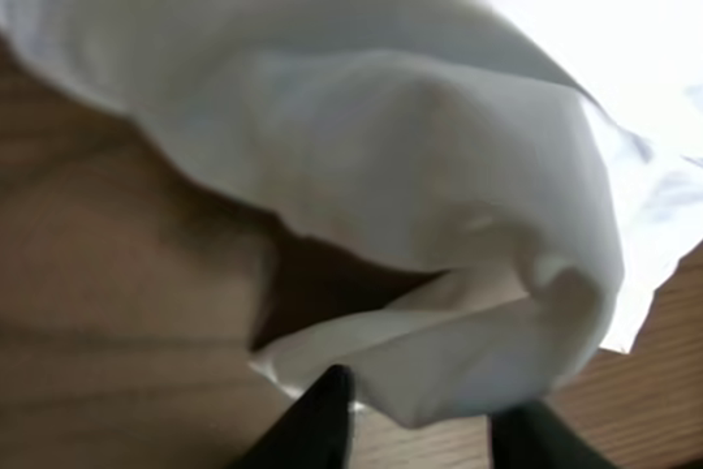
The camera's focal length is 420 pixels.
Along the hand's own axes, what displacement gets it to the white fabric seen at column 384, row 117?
left 0.7 centimetres; up 4.9 centimetres; forward 5.4 centimetres
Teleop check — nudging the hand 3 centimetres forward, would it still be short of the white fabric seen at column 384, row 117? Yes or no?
yes
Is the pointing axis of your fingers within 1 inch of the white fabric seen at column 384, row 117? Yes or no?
no
